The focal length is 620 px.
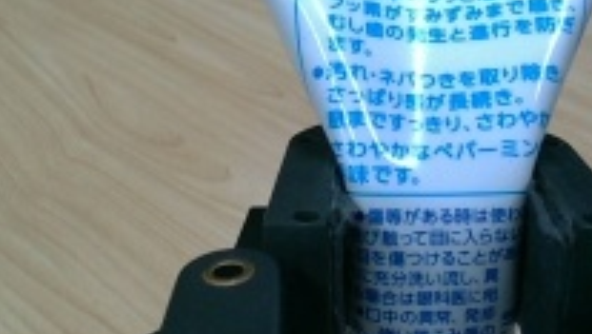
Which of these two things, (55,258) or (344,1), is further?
(55,258)

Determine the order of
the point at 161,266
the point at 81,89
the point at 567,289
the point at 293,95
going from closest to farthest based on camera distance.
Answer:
the point at 567,289 < the point at 161,266 < the point at 293,95 < the point at 81,89

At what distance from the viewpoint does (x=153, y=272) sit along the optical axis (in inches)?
12.51

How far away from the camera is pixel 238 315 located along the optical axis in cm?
6.8

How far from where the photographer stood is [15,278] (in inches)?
13.02

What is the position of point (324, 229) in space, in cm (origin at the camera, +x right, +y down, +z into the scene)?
(0.4, 0.8, 7.7)

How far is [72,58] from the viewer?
0.433m

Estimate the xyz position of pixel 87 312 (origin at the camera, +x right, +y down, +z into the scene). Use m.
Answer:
(-0.098, 0.069, 0.310)

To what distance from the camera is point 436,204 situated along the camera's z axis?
86 mm

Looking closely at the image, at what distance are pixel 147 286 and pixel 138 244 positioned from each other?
0.027 meters

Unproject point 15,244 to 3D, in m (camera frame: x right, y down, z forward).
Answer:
(-0.145, 0.040, 0.344)

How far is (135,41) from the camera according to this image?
0.435m

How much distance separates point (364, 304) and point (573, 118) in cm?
28.4

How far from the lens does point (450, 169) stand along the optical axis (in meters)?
0.085

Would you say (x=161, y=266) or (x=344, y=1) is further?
(x=161, y=266)

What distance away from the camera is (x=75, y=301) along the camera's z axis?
31.5 centimetres

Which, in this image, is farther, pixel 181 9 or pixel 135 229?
pixel 181 9

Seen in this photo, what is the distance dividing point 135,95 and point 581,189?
13.81 inches

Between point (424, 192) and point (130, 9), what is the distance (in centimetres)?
41.3

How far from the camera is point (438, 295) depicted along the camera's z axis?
0.088 metres

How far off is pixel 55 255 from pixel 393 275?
0.927 ft

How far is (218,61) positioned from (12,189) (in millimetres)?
141

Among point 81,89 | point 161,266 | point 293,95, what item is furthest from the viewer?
point 81,89
